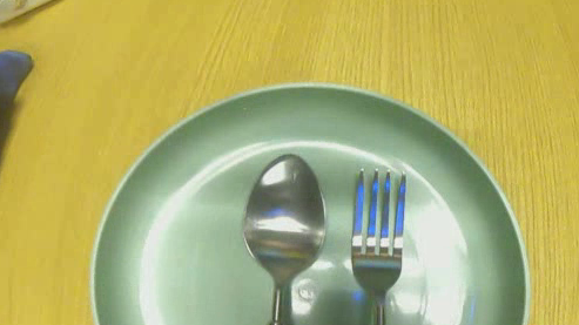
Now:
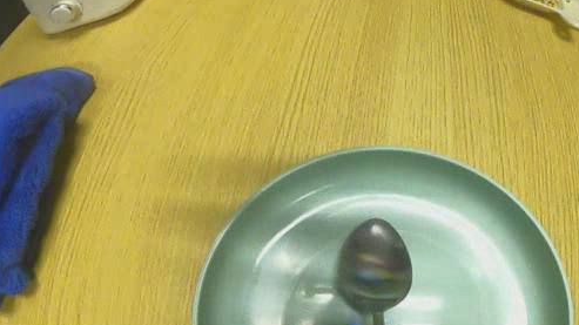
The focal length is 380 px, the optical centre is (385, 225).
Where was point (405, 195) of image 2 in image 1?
[326, 136]
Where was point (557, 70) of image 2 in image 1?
[515, 12]
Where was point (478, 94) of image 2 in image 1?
[421, 34]
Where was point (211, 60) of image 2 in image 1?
[141, 25]
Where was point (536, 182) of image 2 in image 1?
[488, 124]
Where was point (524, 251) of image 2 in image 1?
[467, 198]
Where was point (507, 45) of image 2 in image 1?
out of view
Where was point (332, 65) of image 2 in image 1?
[260, 15]
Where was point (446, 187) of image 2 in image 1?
[368, 126]
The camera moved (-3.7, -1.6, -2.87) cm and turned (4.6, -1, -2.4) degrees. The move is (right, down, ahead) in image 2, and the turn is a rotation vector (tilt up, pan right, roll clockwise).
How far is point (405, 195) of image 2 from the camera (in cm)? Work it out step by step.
Same point in image 1: (326, 136)
Lens distortion: too large to triangulate
Depth by eye ≈ 21.1 cm
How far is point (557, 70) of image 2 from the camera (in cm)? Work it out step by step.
Same point in image 1: (515, 12)
Lens distortion: too large to triangulate
Depth by eye ≈ 30.2 cm
